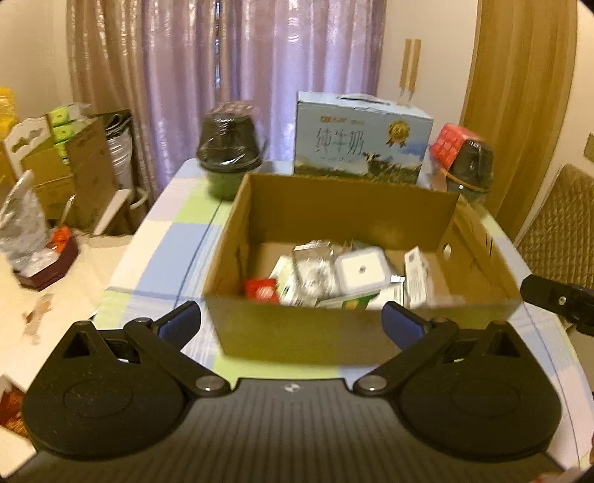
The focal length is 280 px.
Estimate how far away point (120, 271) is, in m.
0.391
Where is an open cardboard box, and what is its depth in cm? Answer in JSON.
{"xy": [334, 334], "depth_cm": 24.3}
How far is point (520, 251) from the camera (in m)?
0.793
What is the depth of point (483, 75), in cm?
52.9
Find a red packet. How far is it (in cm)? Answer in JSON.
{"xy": [262, 290], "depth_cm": 33.8}
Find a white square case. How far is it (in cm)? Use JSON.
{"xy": [362, 268], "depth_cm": 33.9}
